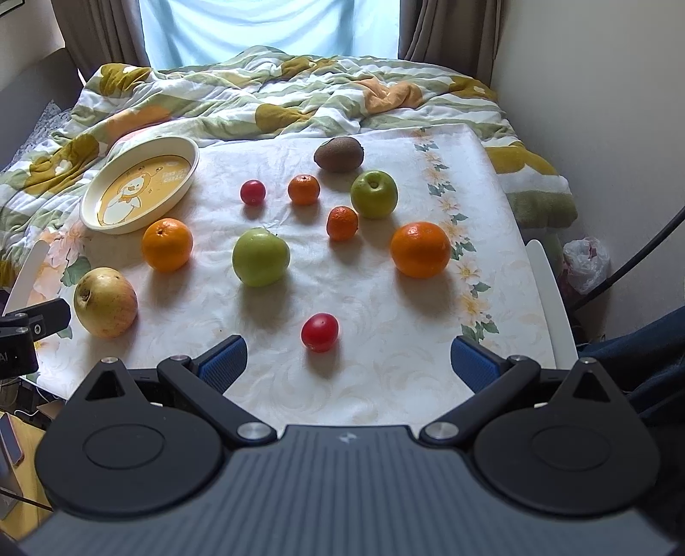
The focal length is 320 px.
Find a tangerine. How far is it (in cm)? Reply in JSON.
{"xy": [419, 248], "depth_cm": 28.5}
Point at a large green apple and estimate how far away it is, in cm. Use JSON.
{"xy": [260, 253], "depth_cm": 27.2}
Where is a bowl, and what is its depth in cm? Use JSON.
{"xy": [139, 186], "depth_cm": 38.8}
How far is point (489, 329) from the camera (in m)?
0.271
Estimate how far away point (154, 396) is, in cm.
7.5
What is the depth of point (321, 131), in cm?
67.8
